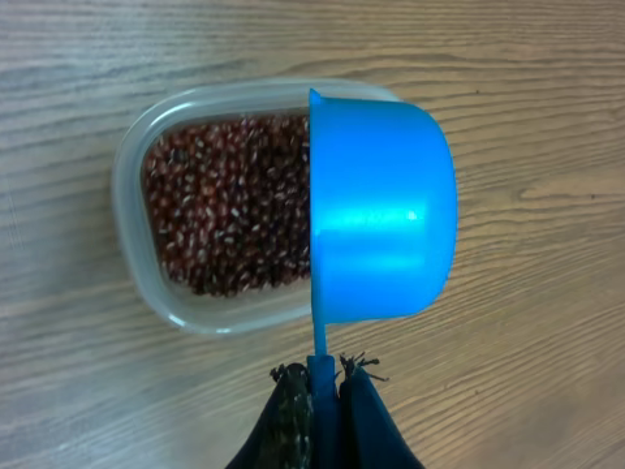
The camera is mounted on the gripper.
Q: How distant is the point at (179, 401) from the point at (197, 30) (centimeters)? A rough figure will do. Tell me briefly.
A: About 23 cm.
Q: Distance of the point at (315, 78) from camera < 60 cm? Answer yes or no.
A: yes
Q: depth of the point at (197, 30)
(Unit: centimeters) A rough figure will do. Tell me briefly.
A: About 25 cm from the camera.
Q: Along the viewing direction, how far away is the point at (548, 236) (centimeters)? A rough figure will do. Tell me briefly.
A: Maybe 41 cm.
